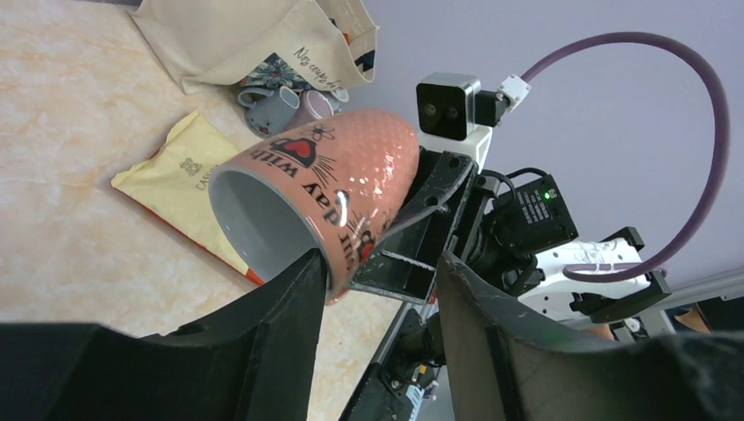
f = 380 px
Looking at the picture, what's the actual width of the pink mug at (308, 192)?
Probably around 63mm.
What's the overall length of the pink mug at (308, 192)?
About 92mm.
